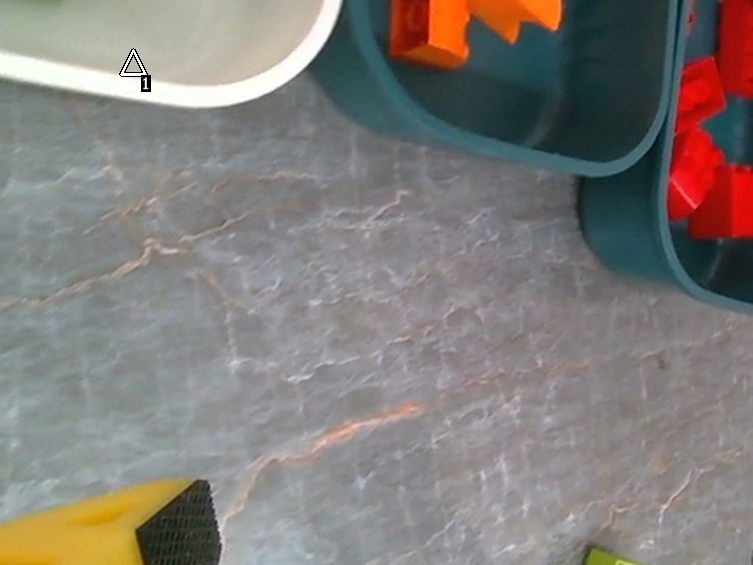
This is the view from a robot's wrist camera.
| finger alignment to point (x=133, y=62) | 122 mm to the left and 28 mm up. |
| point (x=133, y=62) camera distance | 237 mm. |
